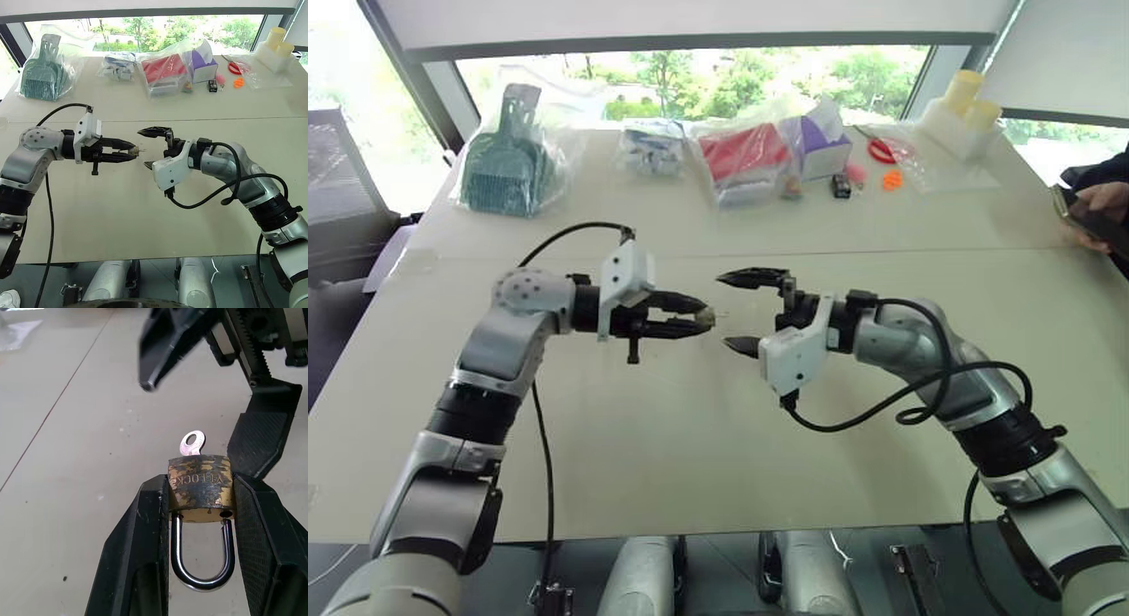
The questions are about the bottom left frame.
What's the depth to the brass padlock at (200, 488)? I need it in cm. 9.2 cm.
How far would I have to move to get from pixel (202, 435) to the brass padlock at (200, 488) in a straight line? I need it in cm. 3.0 cm.
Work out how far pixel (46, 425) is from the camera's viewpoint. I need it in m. 0.319 m.
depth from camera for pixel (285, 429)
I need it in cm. 11.9 cm.
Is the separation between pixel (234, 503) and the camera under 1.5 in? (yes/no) No.
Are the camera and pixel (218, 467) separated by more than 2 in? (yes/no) Yes.
